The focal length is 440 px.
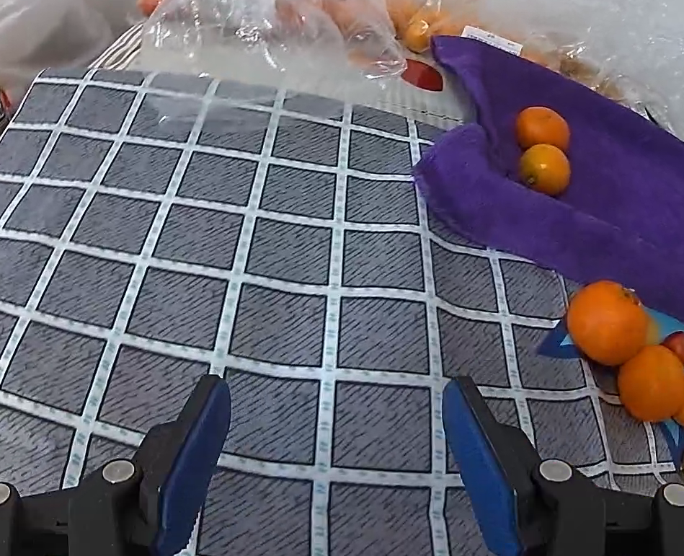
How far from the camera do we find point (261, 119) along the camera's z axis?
24.4 cm

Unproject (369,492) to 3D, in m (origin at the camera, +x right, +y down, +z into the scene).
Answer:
(0.010, 0.075, 0.142)

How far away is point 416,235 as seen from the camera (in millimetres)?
212

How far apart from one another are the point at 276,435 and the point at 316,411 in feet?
0.057

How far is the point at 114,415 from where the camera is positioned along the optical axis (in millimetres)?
137

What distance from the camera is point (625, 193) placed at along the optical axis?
29.2cm

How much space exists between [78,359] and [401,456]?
12.7 cm

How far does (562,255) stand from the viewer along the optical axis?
0.714 ft

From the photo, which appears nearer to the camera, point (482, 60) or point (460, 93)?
point (482, 60)

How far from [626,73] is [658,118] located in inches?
2.29

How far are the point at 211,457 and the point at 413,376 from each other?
97 mm

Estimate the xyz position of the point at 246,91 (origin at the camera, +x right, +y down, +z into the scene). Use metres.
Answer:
(-0.059, -0.115, 0.253)

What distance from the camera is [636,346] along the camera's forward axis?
0.576 ft

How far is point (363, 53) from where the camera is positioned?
0.877ft

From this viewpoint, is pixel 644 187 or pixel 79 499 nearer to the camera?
pixel 79 499

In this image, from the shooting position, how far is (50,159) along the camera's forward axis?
20.2 cm

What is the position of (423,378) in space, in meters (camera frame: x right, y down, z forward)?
(0.032, 0.040, 0.170)

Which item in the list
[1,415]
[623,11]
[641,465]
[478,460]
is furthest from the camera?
[623,11]

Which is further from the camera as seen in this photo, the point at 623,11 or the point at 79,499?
the point at 623,11

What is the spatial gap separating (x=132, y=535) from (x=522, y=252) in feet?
0.711

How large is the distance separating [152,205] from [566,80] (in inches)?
13.69

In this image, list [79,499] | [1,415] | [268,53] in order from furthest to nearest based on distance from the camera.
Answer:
[268,53]
[1,415]
[79,499]

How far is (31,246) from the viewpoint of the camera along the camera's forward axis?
0.550ft
